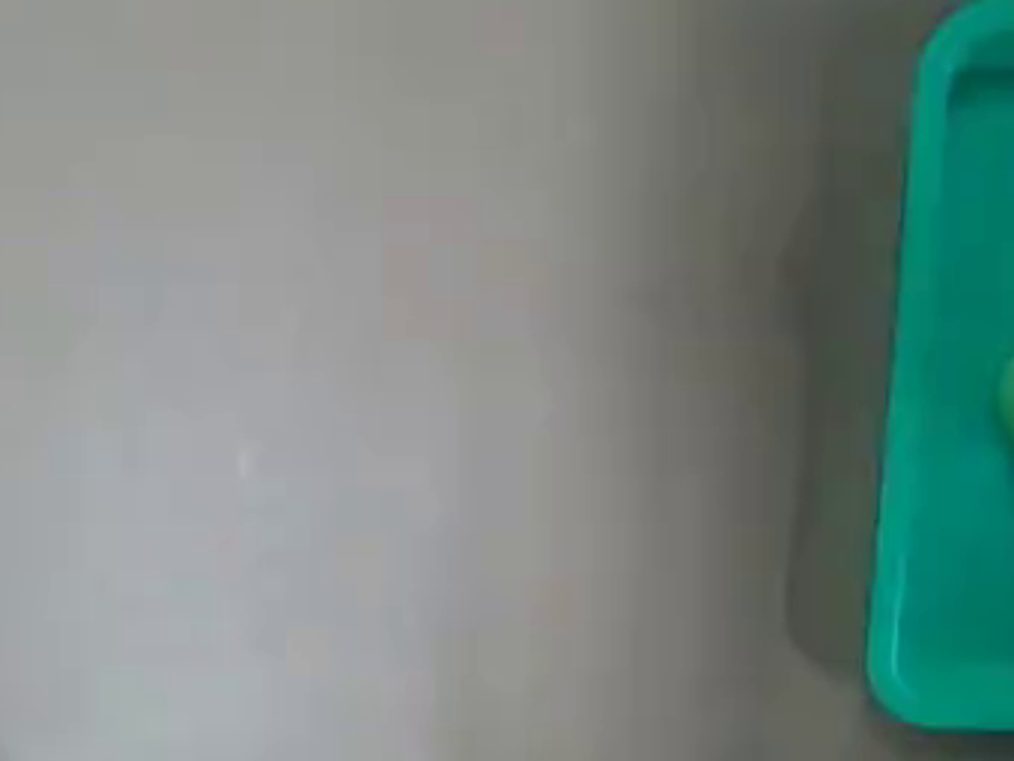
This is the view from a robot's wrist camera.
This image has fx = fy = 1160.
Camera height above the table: 568 mm.
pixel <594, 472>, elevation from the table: 0 mm.
